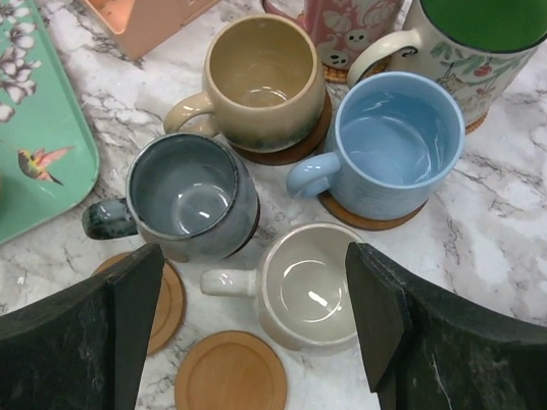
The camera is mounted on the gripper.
Q: Find the depth of pixel <350, 224>. Answer in centimetres. Just the number.
A: 35.9
Q: Give an estimate of the distance between pixel <195, 104> and pixel <293, 222>. Answer in centimetres. Just the number.
A: 13.5
Q: camera to pixel <373, 389> longer than camera to pixel <293, 222>?
A: no
Q: In this picture, how far from the camera is pixel <195, 104> in centimetres? Just the number.
A: 30.2
